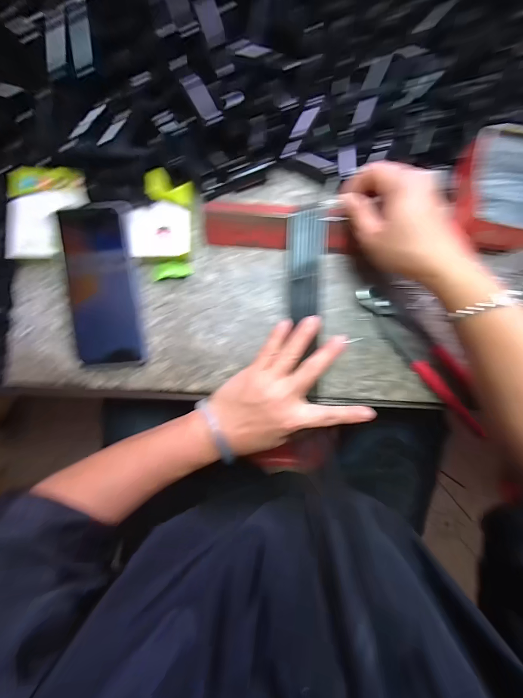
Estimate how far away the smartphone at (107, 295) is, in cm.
28.4
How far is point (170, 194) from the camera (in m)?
0.28
